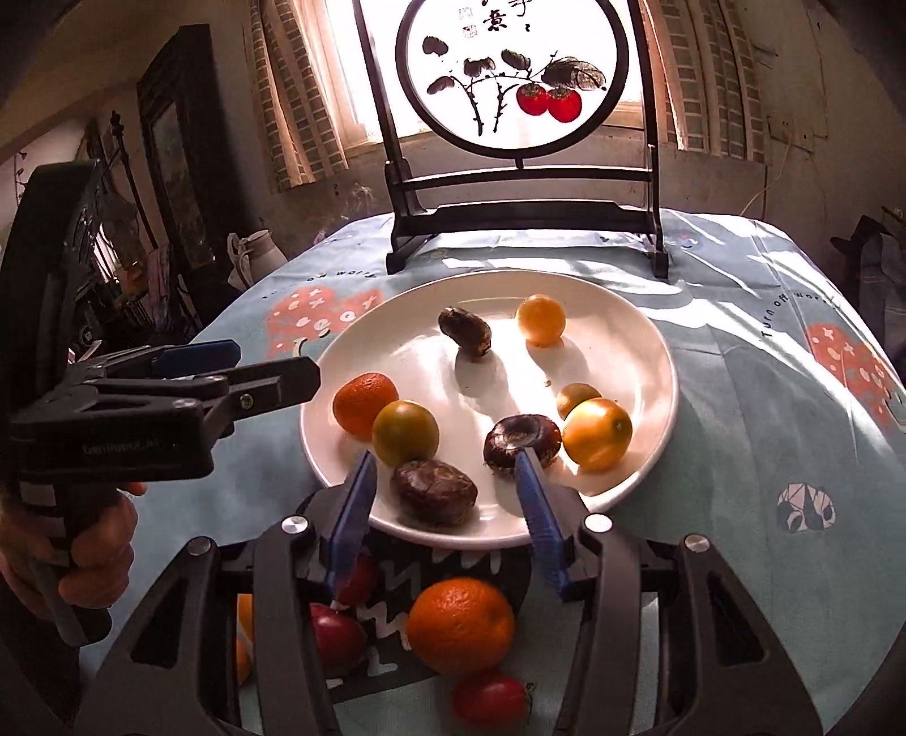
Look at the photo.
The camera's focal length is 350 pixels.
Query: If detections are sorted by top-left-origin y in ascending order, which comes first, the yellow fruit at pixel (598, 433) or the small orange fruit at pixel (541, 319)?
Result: the small orange fruit
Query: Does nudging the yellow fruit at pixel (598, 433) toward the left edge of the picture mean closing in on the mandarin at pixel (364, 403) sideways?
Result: yes
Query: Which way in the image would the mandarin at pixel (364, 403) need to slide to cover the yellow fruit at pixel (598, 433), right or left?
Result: right
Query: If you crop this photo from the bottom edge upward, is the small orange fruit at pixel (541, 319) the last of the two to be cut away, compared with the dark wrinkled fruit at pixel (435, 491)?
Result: yes
